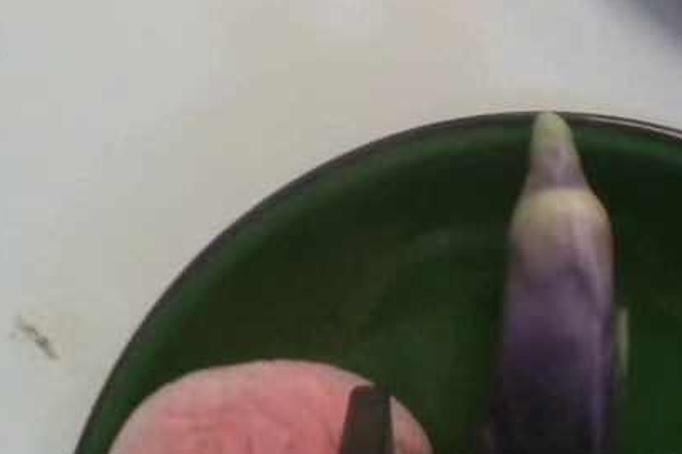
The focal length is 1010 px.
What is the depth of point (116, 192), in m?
0.290
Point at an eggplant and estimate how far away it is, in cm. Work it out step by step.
Pixel: (547, 419)
Edges: (502, 340), (617, 354)
Size in pixels = √((617 - 502)² + (354 - 340)²) = 116 px
Actual size ≈ 2.5 cm
Distance from the camera = focal length × actual size / size in pixels = 1010 × 2.5 / 116 = 21.8 cm
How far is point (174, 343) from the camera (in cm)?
24.6
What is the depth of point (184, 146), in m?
0.290
